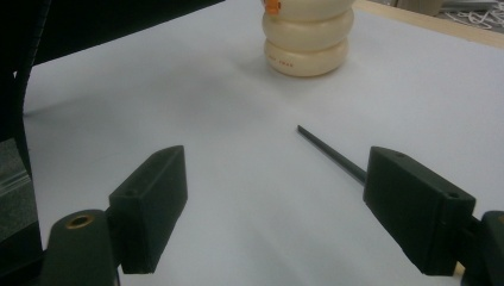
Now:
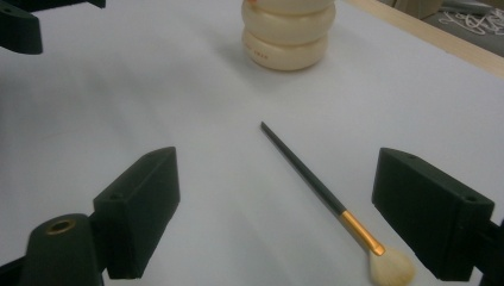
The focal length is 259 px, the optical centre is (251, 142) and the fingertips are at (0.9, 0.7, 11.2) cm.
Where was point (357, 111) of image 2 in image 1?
[389, 106]
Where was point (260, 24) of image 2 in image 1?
[282, 34]
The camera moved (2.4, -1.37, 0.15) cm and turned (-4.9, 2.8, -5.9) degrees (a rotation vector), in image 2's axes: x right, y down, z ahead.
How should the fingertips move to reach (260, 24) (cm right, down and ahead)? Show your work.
In image 1: (282, 34)
Lens distortion: small
Without the rotation = (282, 34) rotated by (4.9, -2.8, 5.9) degrees = (283, 11)
Shift in x = 283 − 260 = 23 px
Pixels from centre = 283 − 251 = 32 px
Depth = (focal length × move right − pixels from centre × move ahead) / shift = (259 × 2.4 − 32 × 0.15) / 23 = (621.6 − 4.8) / 23 = 616.8 / 23 = 26.8 cm
Right of the camera = (x − centre x) × depth / focal length = (260 − 251) × 26.8 / 259 = 0.9 cm
Down from the camera = (y − centre y) × depth / focal length = (24 − 142) × 26.8 / 259 = -12.2 cm
Offset = (right, down, depth) − fingertips = (0.9, -12.2, 26.8) − (0.9, 0.7, 11.2) = (0.0, -12.9, 15.6) cm
Between the fingers? no
